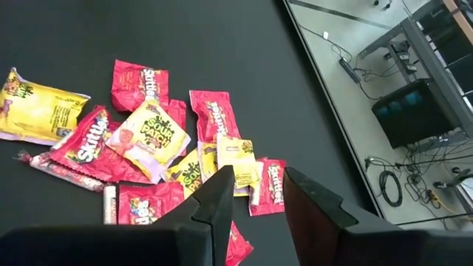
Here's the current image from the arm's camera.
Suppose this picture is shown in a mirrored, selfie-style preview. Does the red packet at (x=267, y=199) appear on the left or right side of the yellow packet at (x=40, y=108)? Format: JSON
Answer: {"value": "left"}
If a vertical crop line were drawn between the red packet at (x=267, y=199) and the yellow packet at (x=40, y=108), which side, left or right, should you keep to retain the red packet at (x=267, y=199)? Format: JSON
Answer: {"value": "right"}
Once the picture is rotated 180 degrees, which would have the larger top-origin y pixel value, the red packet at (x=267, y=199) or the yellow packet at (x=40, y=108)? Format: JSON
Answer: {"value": "the yellow packet"}
